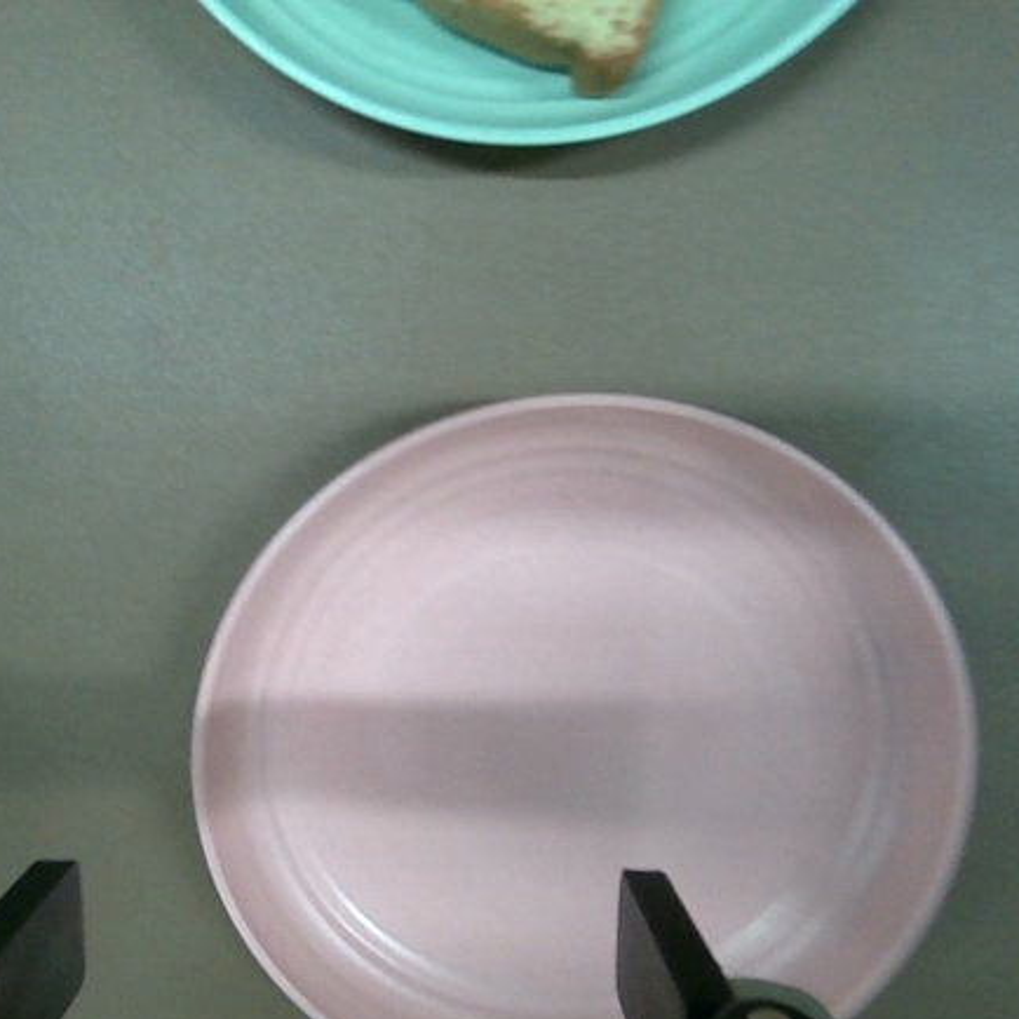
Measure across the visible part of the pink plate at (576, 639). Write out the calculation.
Real size ≈ 20.0 cm
Edge pixels: (215, 874), (942, 612)
Size in the image = √((942 − 215)² + (874 − 612)²) = 773 px
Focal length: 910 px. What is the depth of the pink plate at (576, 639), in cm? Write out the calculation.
Depth = focal length × real size / size in the image = 910 × 20.0 / 773 = 23.5 cm
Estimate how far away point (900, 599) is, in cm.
23.5
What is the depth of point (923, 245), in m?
0.226
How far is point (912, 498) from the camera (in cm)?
24.0
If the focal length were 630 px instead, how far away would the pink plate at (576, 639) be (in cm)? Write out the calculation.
Depth = focal length × real size / size in the image = 630 × 20.0 / 773 = 16.3 cm
